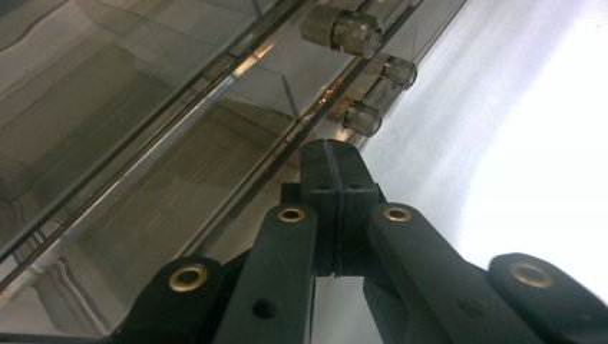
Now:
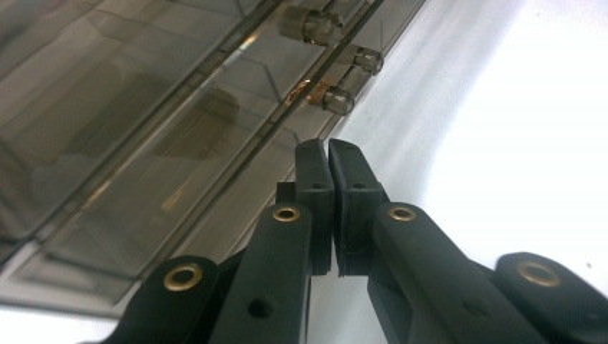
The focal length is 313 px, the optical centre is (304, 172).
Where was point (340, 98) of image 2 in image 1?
[365, 115]
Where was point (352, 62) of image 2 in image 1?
[380, 73]
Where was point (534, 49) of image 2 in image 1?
[594, 67]
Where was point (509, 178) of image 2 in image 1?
[568, 223]
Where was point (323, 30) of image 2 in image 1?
[356, 36]
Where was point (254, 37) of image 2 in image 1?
[273, 43]
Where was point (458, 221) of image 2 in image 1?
hidden
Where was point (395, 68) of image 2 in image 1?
[427, 80]
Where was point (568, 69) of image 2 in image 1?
out of view
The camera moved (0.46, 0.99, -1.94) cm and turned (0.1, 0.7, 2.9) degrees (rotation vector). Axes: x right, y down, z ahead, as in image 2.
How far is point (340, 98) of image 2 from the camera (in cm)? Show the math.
Same point in image 1: (365, 115)
Lens distortion: small
With the camera's turn undone = (365, 115) rotated by (-0.1, -0.7, -2.9) degrees = (358, 113)
Parallax in x = 358 - 340 = 18 px
Pixels from centre = 358 - 304 = 54 px
Depth = (focal length * move right - pixels from centre * move ahead) / parallax = (313 * 0.46 - 54 * (-1.94)) / 18 = (143.98 - (-104.76)) / 18 = 248.74 / 18 = 13.8 cm
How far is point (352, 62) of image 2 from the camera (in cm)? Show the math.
Same point in image 1: (380, 73)
Lens distortion: small
With the camera's turn undone = (380, 73) rotated by (-0.1, -0.7, -2.9) degrees = (371, 70)
Parallax in x = 371 - 352 = 19 px
Pixels from centre = 371 - 304 = 67 px
Depth = (focal length * move right - pixels from centre * move ahead) / parallax = (313 * 0.46 - 67 * (-1.94)) / 19 = (143.98 - (-129.98)) / 19 = 273.96 / 19 = 14.4 cm
